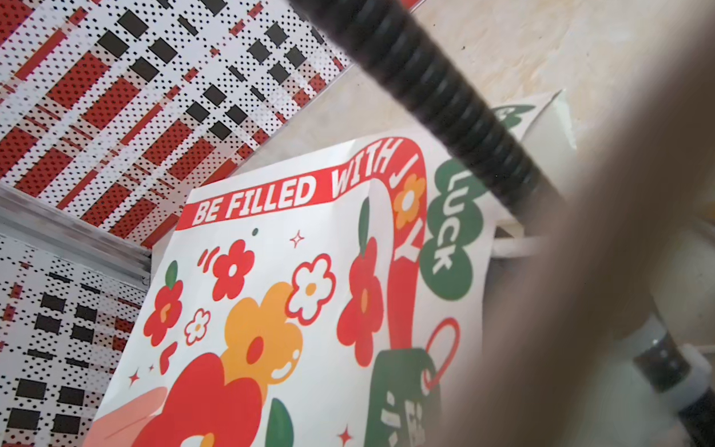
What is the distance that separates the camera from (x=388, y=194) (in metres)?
0.139

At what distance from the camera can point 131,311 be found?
0.609m

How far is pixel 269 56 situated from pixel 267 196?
0.395 metres

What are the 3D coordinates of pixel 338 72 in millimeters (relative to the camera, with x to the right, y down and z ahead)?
(-20, -204, 593)

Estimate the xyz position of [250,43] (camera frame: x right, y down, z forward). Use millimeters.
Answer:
(-128, -212, 541)

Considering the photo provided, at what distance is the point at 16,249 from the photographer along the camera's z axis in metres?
0.546

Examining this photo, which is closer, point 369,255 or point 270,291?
point 369,255

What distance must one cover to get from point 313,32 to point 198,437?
1.658 ft

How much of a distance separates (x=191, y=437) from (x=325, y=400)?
0.076 meters

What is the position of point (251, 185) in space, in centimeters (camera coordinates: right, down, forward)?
(-5.6, -1.9, 23.4)

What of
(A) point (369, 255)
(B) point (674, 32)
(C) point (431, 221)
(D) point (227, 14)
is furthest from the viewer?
(D) point (227, 14)

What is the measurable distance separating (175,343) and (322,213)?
103mm

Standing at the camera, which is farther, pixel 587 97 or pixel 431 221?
pixel 587 97

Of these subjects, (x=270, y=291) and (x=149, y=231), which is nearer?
(x=270, y=291)

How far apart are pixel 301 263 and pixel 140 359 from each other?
0.379 feet

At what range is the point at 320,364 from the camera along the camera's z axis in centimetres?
13.4

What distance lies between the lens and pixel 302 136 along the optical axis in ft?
1.701

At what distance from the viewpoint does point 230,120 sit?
0.588 m

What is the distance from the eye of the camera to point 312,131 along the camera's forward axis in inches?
20.00

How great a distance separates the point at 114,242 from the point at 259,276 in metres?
0.525

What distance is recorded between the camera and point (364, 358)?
0.383 ft

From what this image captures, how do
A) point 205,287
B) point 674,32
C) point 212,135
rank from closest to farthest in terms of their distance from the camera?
1. point 205,287
2. point 674,32
3. point 212,135

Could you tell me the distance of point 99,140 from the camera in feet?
1.829
